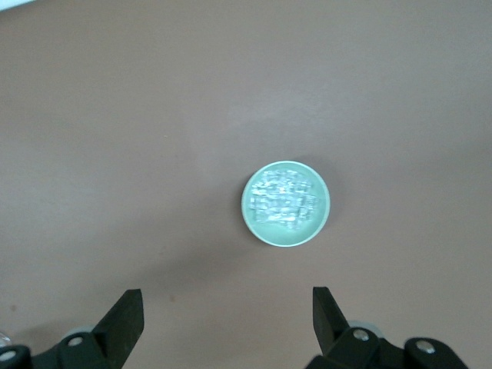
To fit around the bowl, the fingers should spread 14 cm.
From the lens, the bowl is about 49 cm away.
